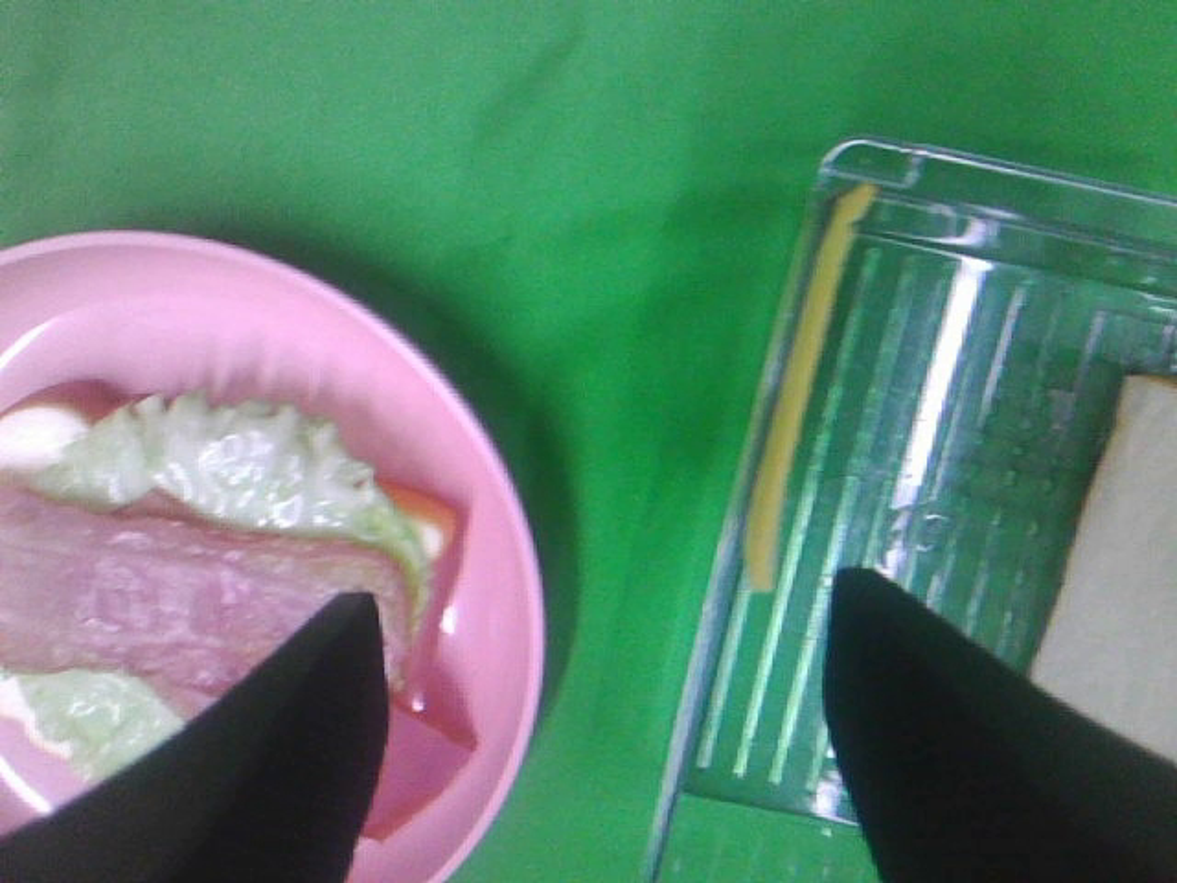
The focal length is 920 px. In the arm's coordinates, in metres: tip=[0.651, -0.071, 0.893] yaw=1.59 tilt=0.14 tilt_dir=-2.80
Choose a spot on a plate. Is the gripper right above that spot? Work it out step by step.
Plate: pixel (140, 313)
Going straight down, the gripper lands at: (599, 396)
Error right in the image ~ -0.129 m
Error up in the image ~ 0.023 m
Image right, in the arm's axes = (cos(yaw), sin(yaw)) = (cos(1.59), sin(1.59)) = (-0.019, 1.000)
Image up, in the arm's axes = (-sin(yaw), cos(yaw)) = (-1.000, -0.019)
Move = error right * image right + error up * image up = -0.129 * (-0.019, 1.000) + 0.023 * (-1.000, -0.019) = (-0.021, -0.129) m
Goal = tip + move = (0.651, -0.071) + (-0.021, -0.129) = (0.630, -0.200) m
Length of the move = sqrt((-0.021)**2 + (-0.129)**2) = 0.131 m
Lined up (within 0.02 m)? 0.131 >= 0.02, so no
